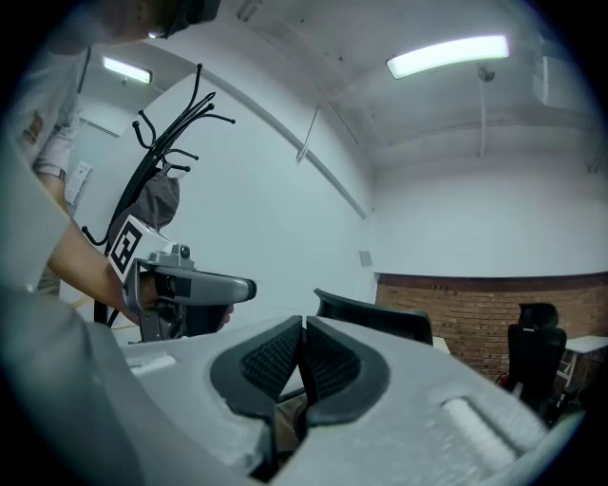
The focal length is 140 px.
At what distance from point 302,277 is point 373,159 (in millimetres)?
2395

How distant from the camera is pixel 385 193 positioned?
216.4 cm

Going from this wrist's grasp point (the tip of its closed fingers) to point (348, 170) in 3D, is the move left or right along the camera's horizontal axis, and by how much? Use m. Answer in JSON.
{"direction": "right", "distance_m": 0.556}

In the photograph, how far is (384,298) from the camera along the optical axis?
5.847 ft

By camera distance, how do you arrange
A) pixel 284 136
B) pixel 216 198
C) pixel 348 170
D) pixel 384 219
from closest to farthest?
pixel 216 198
pixel 284 136
pixel 348 170
pixel 384 219

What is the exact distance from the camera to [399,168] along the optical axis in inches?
83.32

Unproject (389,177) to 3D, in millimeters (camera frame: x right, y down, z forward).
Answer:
(1479, -1148, 2190)

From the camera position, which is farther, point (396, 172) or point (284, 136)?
point (396, 172)

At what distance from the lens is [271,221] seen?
1.004 meters

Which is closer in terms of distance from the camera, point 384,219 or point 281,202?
point 281,202

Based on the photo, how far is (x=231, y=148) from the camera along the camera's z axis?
2.582 feet

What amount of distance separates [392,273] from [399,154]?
1.948m

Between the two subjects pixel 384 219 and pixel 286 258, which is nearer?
pixel 286 258

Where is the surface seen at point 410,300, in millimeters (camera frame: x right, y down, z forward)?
(1354, 739, 1539)

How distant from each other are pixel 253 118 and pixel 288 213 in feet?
2.685

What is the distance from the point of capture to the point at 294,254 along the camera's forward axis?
114.0 cm

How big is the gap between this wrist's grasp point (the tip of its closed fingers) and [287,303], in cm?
107.2

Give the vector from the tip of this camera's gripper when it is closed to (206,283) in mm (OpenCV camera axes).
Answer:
(-97, -11, 24)

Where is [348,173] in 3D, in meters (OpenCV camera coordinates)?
(0.545, -0.902, 1.703)

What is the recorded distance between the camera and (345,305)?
33.5 cm

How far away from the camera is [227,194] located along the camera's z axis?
0.789 metres

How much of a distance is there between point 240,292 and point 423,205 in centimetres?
243.5

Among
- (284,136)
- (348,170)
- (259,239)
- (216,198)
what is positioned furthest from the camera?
(348,170)

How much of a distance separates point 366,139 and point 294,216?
6.802 feet

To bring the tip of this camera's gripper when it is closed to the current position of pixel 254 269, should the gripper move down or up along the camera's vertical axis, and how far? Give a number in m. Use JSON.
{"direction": "down", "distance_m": 0.118}

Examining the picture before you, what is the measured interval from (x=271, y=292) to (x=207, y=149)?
3.411 ft

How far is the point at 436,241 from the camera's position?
1475mm
